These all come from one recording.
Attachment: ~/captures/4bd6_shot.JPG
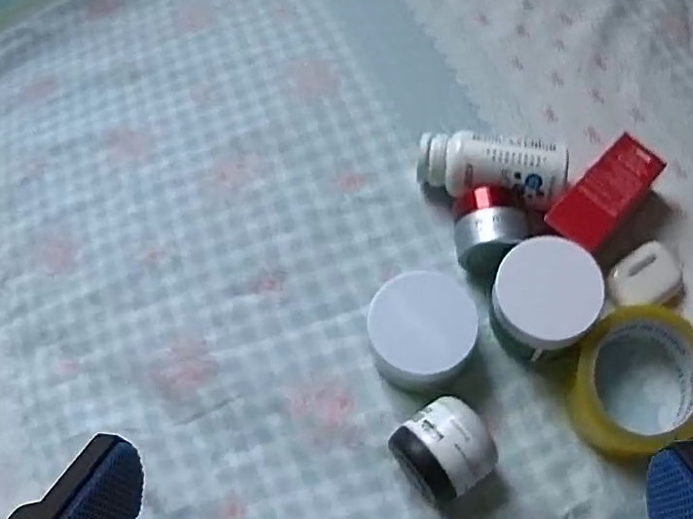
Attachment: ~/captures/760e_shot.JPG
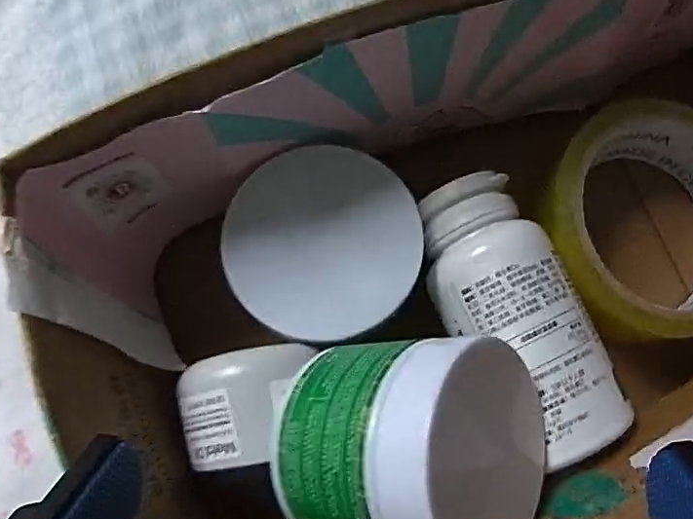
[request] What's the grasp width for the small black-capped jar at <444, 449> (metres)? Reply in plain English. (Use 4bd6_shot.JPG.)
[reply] I'd say 0.053 meters.
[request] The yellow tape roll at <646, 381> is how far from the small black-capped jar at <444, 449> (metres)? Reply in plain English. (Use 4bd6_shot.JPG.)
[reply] About 0.155 meters, straight-line.
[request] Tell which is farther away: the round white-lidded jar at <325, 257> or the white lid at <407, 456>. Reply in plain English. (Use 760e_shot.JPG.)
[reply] I'd go with the round white-lidded jar.
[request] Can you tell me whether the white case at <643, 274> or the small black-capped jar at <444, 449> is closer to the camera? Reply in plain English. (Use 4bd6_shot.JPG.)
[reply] The nearer one is the small black-capped jar.
